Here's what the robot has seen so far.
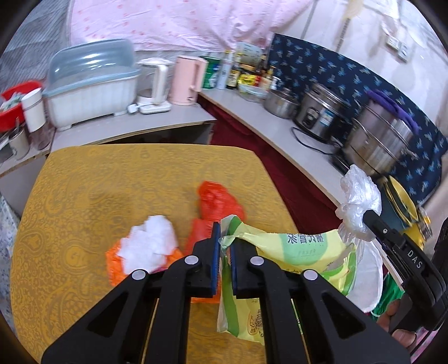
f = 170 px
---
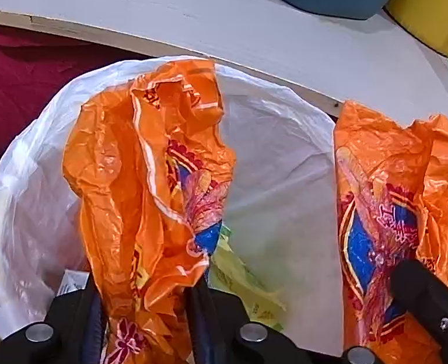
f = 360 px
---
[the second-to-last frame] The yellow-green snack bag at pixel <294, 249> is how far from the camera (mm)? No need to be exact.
98
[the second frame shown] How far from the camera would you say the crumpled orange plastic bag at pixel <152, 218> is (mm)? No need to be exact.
90
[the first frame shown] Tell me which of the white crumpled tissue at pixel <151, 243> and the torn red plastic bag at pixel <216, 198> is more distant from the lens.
torn red plastic bag
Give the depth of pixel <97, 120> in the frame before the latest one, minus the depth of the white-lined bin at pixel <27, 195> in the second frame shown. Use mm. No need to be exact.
319
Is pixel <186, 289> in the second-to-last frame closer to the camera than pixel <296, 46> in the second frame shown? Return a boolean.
True
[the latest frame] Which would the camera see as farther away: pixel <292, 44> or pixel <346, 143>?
pixel <292, 44>
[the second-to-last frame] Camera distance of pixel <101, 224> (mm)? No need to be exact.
259
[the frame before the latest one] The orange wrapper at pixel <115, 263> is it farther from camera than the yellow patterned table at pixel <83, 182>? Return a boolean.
False
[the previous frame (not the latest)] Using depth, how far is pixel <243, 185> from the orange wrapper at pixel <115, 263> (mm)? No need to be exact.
341
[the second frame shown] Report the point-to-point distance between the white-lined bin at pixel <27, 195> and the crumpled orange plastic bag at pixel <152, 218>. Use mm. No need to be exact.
144
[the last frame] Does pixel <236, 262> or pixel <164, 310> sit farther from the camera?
pixel <236, 262>
